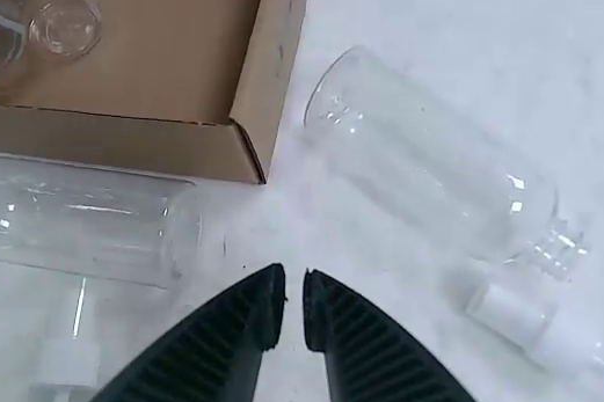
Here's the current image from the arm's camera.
The real-world distance between the bottle located at (413, 154) and the brown cardboard box located at (179, 93) is approximately 11 centimeters.
The estimate for the length of the bottle located at (413, 154) is 13 centimeters.
The true width of the bottle located at (413, 154) is 5 centimeters.
